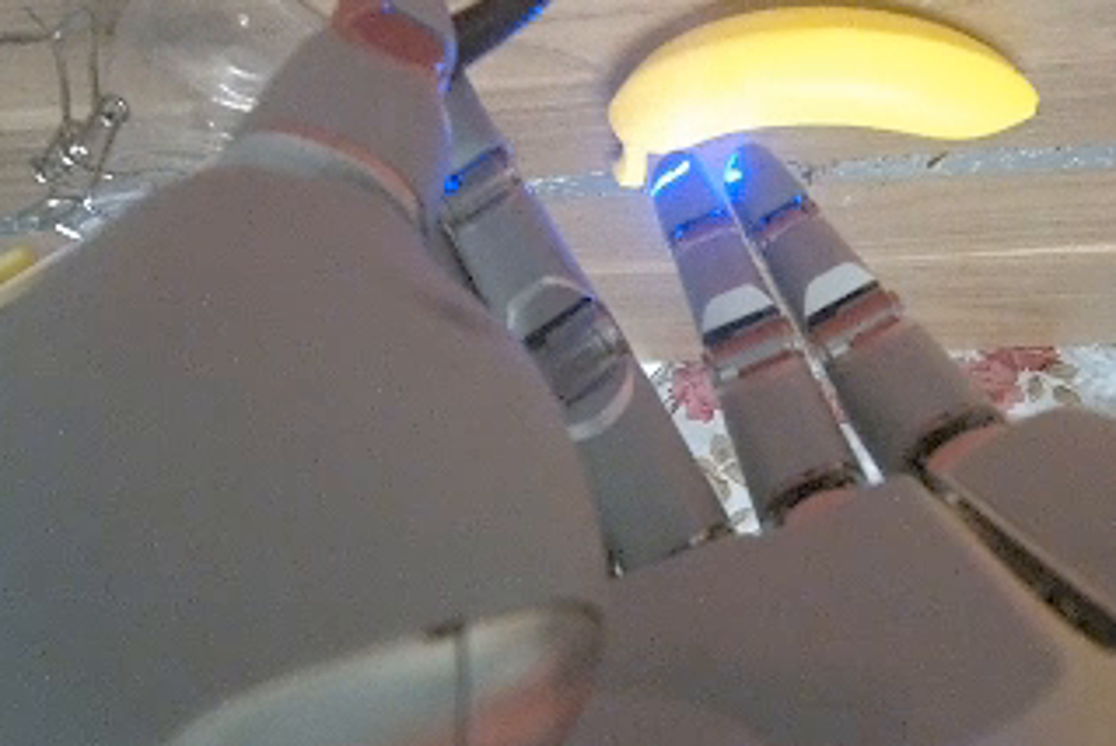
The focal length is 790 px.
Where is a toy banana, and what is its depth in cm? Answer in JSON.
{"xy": [820, 78], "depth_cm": 26.5}
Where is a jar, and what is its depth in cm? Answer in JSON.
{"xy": [218, 50], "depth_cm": 26.9}
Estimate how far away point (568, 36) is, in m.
0.281
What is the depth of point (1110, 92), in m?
0.315
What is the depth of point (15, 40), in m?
0.280
